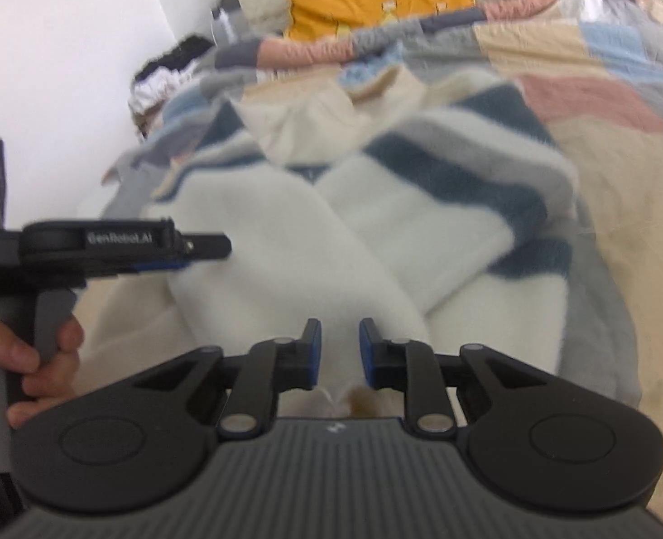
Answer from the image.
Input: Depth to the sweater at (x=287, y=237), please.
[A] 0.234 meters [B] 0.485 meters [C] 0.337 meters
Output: [A] 0.234 meters
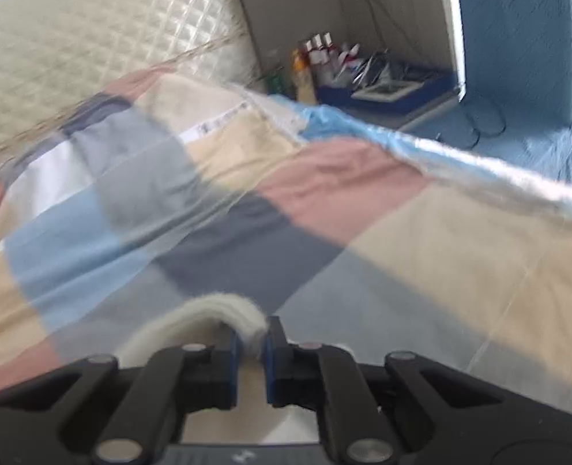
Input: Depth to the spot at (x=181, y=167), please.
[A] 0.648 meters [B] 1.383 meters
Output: [A] 0.648 meters
